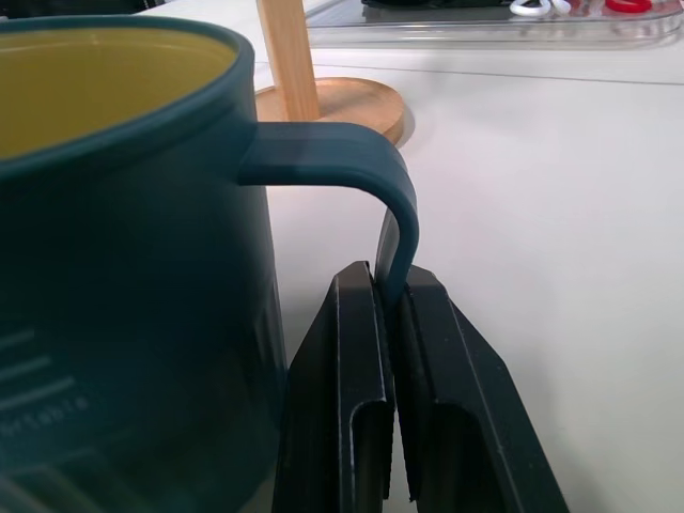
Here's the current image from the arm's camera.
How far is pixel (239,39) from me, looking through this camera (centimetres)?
approx. 7.7 centimetres
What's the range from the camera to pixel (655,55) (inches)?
approx. 11.8 inches
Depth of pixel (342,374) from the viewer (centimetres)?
approx. 6.1 centimetres
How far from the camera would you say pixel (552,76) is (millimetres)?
approx. 300 millimetres
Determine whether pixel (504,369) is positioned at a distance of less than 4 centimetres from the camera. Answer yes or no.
no
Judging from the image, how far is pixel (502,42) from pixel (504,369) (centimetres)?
approx. 35.6 centimetres
